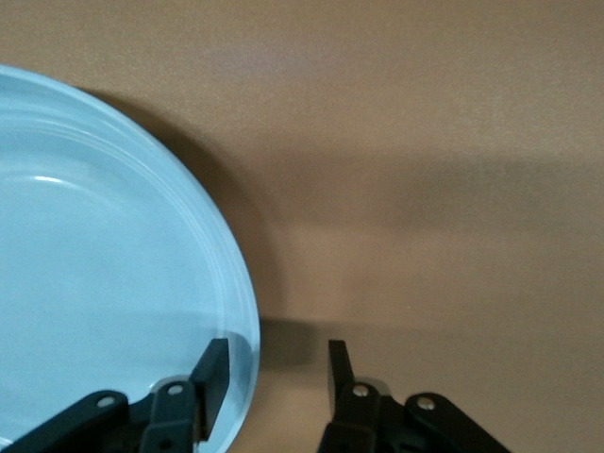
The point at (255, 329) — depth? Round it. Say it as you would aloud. six inches
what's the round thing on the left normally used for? It's a plate, normally used for serving or eating food.
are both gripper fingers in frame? Yes, both are visible.
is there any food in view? No, there's no food in view.
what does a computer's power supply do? It converts AC mains power into the low-voltage DC that the components run on.
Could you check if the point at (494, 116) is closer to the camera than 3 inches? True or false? false
